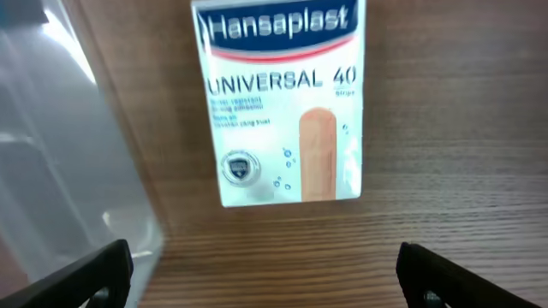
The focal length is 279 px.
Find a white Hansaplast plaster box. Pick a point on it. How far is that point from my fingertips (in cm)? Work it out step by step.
Where the fingertips would meet: at (271, 254), depth ≈ 9.5 cm
White Hansaplast plaster box: at (282, 102), depth ≈ 13.8 cm
Ahead = object depth - fingertip depth = 13.8 - 9.5 = 4.3 cm
Right of the fingertips ≈ 0.6 cm
Down from the fingertips ≈ -6.0 cm
Distance = √(ahead² + right² + down²) = √(4.3² + 0.6² + (-6.0)²) = 7.4 cm
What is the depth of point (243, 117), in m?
0.14
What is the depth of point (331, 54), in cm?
13.0
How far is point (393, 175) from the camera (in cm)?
19.5
